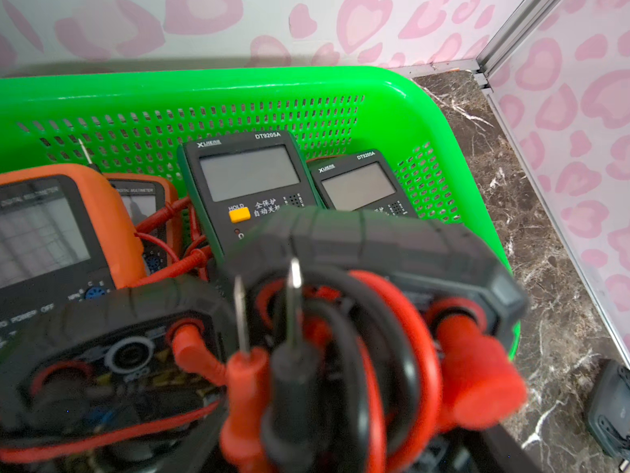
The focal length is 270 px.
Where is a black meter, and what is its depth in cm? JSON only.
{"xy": [245, 173], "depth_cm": 19.1}
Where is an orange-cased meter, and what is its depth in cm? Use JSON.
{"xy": [146, 192], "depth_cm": 20.3}
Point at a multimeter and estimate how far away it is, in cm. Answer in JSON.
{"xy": [54, 244], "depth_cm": 12.8}
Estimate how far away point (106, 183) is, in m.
0.148
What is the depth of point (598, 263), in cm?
46.3
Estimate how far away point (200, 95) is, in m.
0.189
